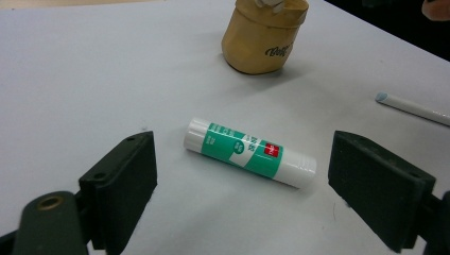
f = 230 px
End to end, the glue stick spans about 9.4 centimeters.
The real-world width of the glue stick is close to 2.4 centimeters.
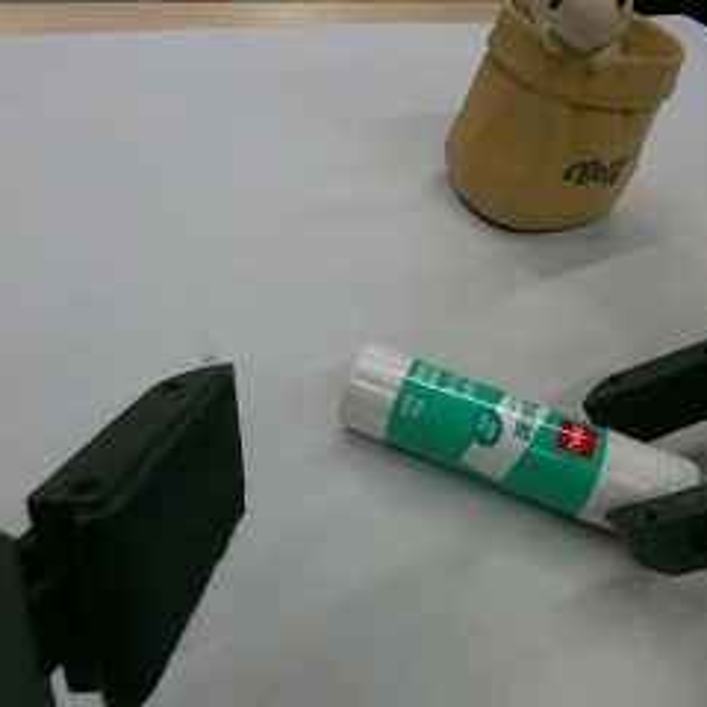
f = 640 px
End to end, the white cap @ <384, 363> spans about 2.4 centimeters.
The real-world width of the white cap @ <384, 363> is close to 1.3 centimeters.
